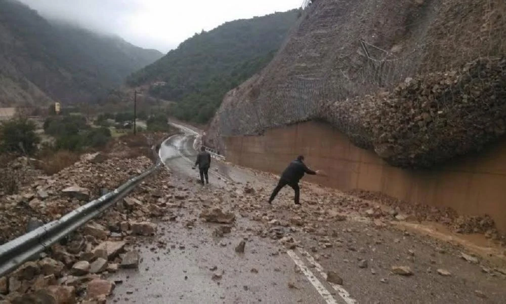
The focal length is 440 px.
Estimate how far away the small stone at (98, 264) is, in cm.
525.0
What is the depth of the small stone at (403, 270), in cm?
612.5
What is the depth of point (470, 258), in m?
7.402
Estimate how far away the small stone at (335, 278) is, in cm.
551.2
